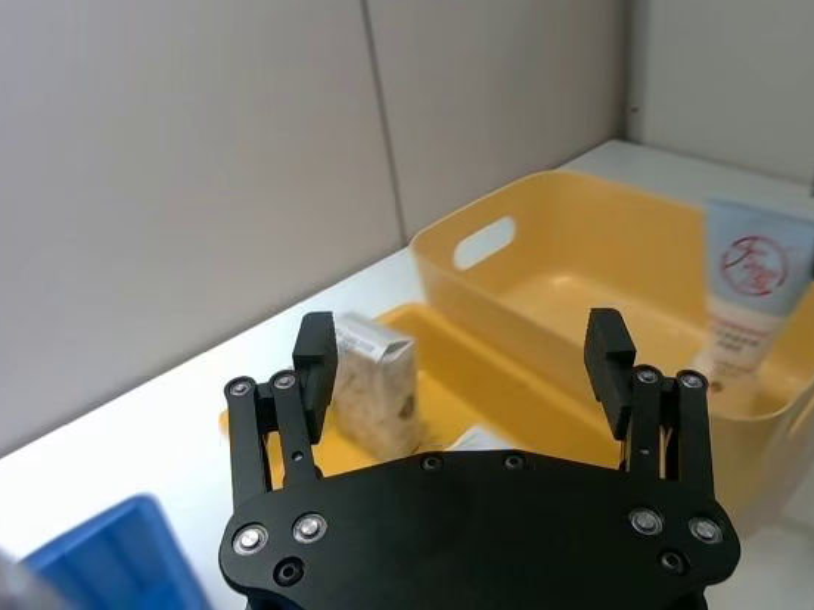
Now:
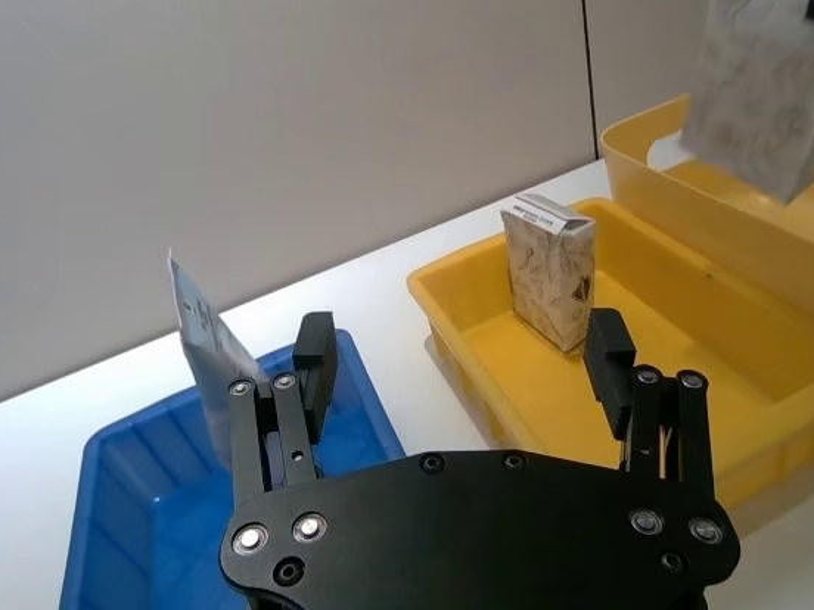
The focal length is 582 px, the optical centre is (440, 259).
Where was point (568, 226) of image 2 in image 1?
[389, 350]
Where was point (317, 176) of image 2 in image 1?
[101, 293]
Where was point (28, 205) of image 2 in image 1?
out of view
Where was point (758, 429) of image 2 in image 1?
hidden
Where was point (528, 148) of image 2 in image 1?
[338, 239]
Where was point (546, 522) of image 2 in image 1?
on the gripper
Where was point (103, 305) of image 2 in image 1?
out of view
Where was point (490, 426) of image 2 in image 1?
hidden
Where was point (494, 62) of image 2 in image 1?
[298, 160]
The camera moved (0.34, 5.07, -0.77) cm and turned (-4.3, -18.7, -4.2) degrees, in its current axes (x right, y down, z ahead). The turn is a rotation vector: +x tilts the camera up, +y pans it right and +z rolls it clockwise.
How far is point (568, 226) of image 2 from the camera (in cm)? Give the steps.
Match in image 1: (389, 350)
Lens distortion: small
With the camera's turn undone = (389, 350) rotated by (4.3, 18.7, 4.2) degrees = (576, 310)
Parallax in y = 310 − 226 = 84 px
Pixels from centre = 310 − 259 = 51 px
Depth = (focal length × move down − pixels from centre × move ahead) / parallax = (582 × 5.07 − 51 × (-0.77)) / 84 = (2950.74 − (-39.27)) / 84 = 2990.01 / 84 = 35.6 cm
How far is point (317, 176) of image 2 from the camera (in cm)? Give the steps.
Match in image 1: (101, 293)
Lens distortion: small
With the camera's turn undone = (101, 293) rotated by (4.3, 18.7, 4.2) degrees = (321, 232)
Parallax in y = 232 − 176 = 56 px
Pixels from centre = 232 − 259 = -27 px
Depth = (focal length × move down − pixels from centre × move ahead) / parallax = (582 × 5.07 − (-27) × (-0.77)) / 56 = (2950.74 − 20.79) / 56 = 2929.95 / 56 = 52.3 cm
